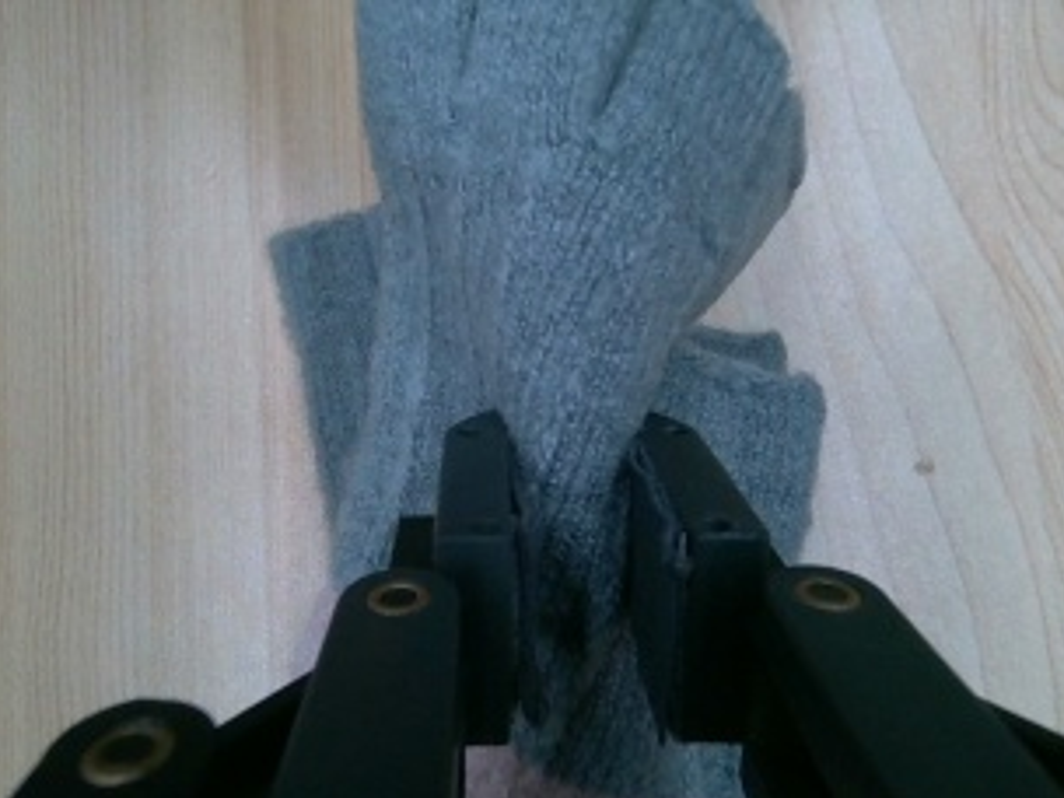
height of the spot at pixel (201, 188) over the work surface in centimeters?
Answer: 0.0 centimetres
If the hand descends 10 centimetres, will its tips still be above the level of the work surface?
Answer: no
